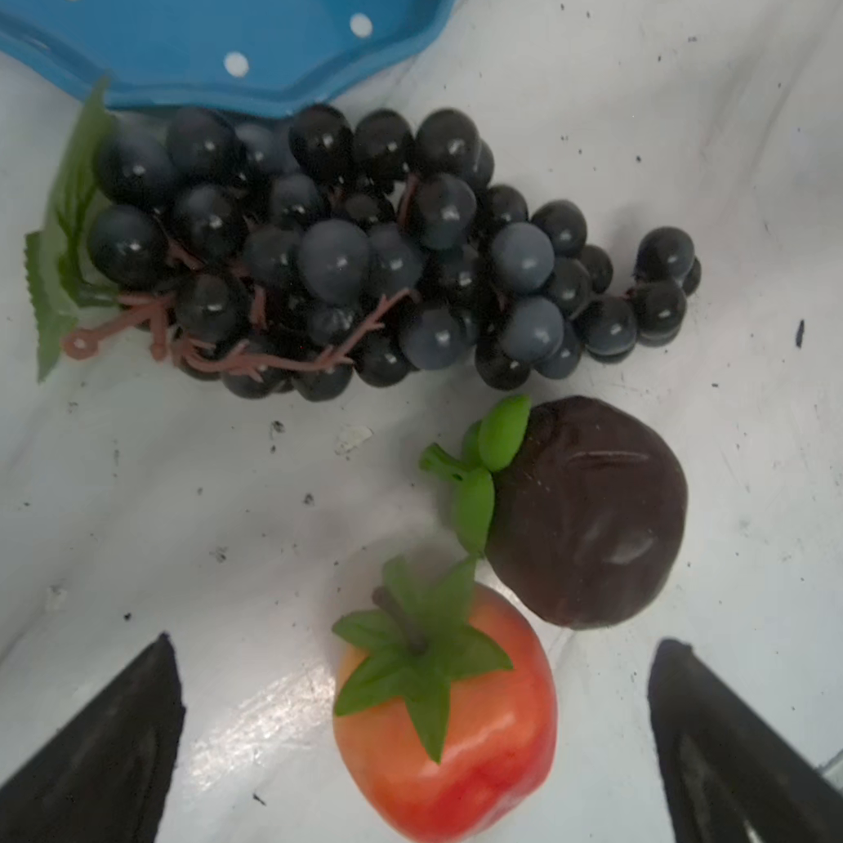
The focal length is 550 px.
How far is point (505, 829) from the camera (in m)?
0.181
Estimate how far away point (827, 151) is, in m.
0.235
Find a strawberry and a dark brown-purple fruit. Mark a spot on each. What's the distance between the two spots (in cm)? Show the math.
Strawberry: at (446, 733), depth ≈ 12.7 cm
Dark brown-purple fruit: at (591, 513), depth ≈ 13.6 cm
Difference across the image ≈ 5.8 cm
Depth difference = 13.6 − 12.7 = 0.9 cm
Straight-line distance = √(difference across the image² + depth difference²) = √(5.8² + 0.9²) = 5.9 cm
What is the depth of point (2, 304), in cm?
16.0
